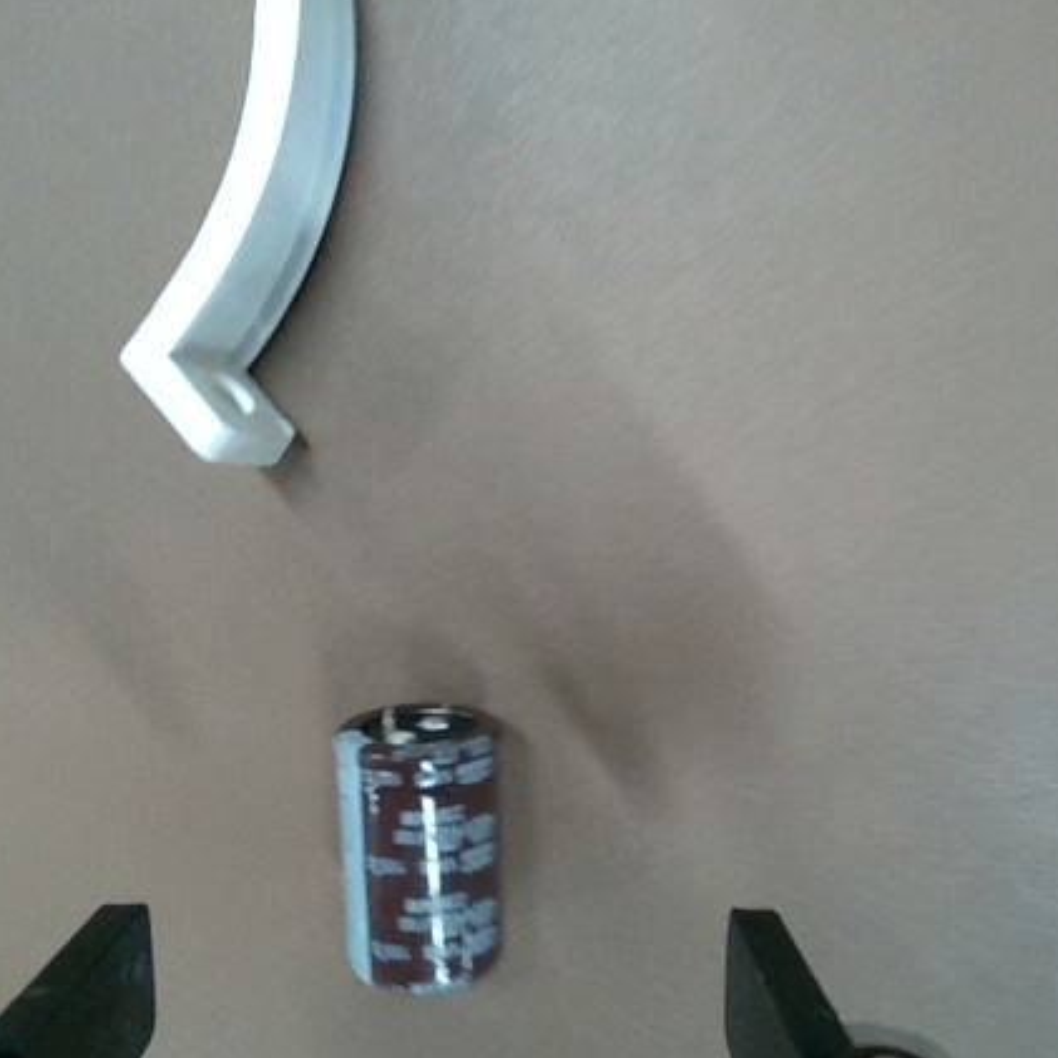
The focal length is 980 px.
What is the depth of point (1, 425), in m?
0.202
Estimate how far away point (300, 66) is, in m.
0.154
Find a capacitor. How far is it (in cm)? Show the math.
Position in the image: (423, 848)
Edges: (415, 704), (424, 993)
Span in the image = √((424 - 415)² + (993 - 704)²) = 289 px
Actual span ≈ 5.2 cm
Distance from the camera = focal length × actual span / span in the image = 980 × 5.2 / 289 = 17.6 cm
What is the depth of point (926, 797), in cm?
17.6
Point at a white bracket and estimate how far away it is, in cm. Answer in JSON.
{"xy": [280, 204], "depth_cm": 16.3}
